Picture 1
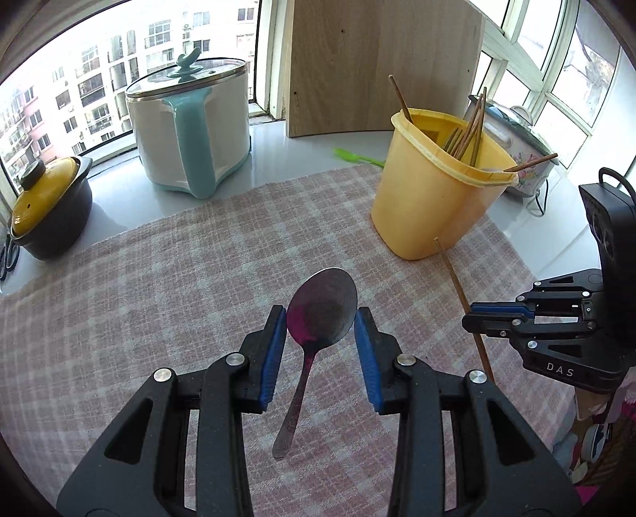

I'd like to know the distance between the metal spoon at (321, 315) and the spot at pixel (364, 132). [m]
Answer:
Looks like 0.453 m.
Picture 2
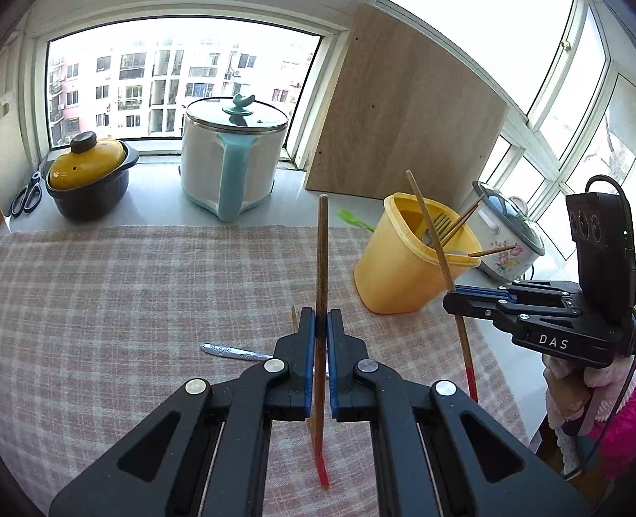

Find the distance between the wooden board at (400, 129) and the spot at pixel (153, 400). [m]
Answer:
Roughly 0.616 m.
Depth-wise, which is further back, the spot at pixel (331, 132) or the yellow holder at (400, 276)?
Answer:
The spot at pixel (331, 132) is more distant.
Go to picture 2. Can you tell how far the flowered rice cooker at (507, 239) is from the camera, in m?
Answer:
It's roughly 0.446 m from the lens.
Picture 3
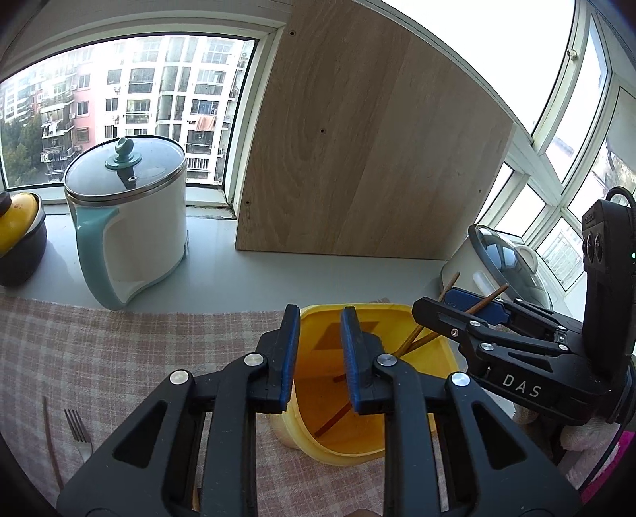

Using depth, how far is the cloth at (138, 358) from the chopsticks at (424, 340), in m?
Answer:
~0.291 m
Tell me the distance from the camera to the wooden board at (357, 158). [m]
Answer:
Somewhere near 0.346 m.
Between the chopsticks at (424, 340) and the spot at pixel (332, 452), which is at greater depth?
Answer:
The chopsticks at (424, 340) sit farther back.
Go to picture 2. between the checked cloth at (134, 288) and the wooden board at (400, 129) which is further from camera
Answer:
The wooden board is the farther one.
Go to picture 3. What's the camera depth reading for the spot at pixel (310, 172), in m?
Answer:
Roughly 0.336 m from the viewpoint.
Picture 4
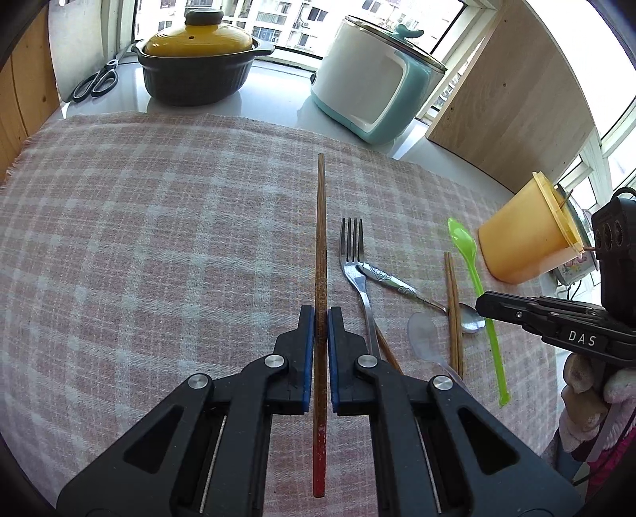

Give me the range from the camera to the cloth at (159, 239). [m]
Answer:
I'd say 0.159 m.
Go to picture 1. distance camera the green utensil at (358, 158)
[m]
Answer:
The green utensil at (358, 158) sits about 0.382 m away.
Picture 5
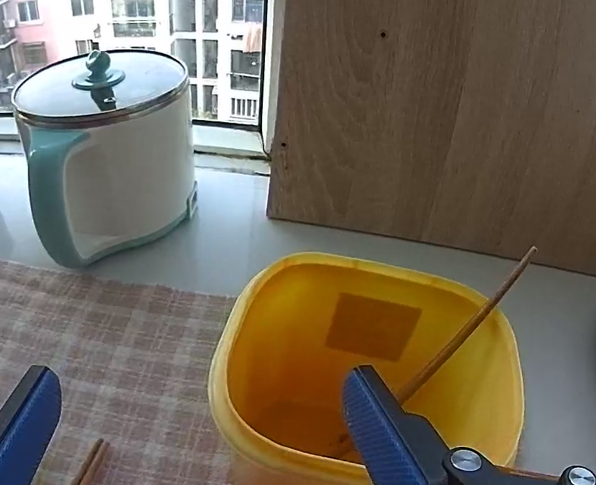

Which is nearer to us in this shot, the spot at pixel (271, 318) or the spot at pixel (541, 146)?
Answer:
The spot at pixel (271, 318), by the look of it.
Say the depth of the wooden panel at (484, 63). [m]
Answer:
It's roughly 0.367 m from the lens.
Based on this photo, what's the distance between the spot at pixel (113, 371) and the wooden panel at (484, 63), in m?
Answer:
Just about 0.420 m.
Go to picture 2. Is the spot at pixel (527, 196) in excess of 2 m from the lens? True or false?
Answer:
False.
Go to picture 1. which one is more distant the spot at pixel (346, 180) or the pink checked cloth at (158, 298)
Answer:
I'd go with the spot at pixel (346, 180).
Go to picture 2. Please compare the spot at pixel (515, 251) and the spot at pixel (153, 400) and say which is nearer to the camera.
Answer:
The closer one is the spot at pixel (153, 400).
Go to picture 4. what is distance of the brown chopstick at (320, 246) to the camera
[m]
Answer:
Roughly 0.149 m.
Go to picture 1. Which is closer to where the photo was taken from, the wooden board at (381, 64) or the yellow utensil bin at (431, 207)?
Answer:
That would be the yellow utensil bin.
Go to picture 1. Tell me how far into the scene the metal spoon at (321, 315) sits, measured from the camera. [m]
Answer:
0.119 m from the camera.
